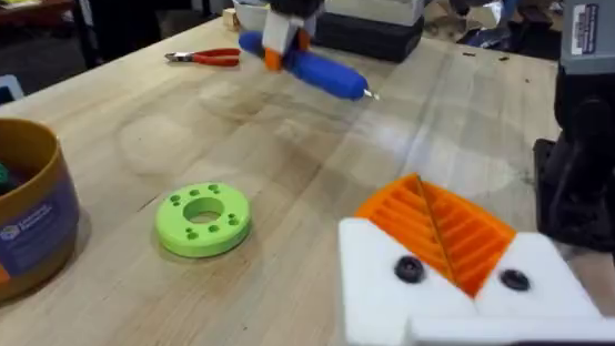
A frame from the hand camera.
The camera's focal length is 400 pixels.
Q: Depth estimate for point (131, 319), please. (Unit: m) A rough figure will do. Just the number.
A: 0.32
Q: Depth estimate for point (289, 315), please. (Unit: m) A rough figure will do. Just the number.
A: 0.32
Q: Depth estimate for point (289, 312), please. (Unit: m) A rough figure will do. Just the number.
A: 0.33
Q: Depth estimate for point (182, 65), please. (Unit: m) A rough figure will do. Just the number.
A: 0.72
